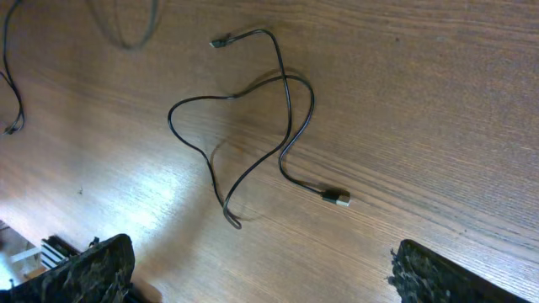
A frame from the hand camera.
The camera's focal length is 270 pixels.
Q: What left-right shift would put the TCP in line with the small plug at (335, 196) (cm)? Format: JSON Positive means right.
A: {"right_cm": 7.4}
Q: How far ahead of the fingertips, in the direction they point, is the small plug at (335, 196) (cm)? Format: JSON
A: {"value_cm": 18.2}
